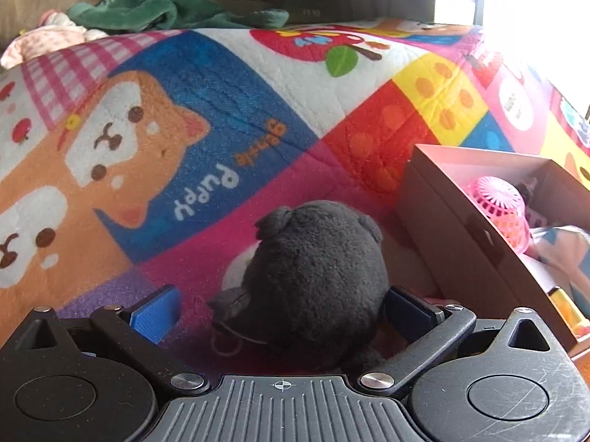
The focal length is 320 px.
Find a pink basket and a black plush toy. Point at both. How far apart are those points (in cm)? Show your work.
Pink basket: at (501, 210), depth ~ 19.9 cm
Black plush toy: at (315, 274), depth ~ 13.2 cm
Offset in the image plane ~ 14.9 cm
Depth offset = 19.9 - 13.2 = 6.7 cm
Straight-line distance = sqrt(offset in the image plane**2 + depth offset**2) = sqrt(14.9**2 + 6.7**2) = 16.3 cm
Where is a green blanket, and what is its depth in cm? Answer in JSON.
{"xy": [160, 7], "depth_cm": 57.9}
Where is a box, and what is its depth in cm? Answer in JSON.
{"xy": [453, 236], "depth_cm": 19.2}
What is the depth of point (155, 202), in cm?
25.9
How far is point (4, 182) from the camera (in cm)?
24.3
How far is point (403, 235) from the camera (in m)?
0.254
